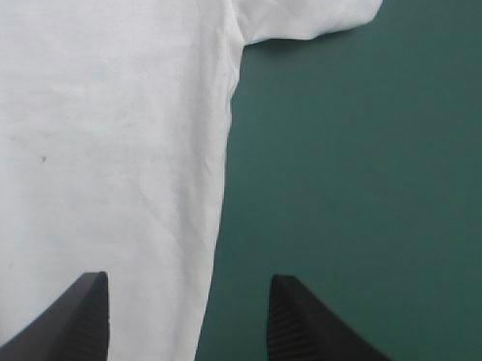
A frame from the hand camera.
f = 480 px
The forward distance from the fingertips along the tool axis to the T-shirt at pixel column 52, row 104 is 12 cm.
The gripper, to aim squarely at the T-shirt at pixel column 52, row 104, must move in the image up.
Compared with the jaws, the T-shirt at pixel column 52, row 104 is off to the left.
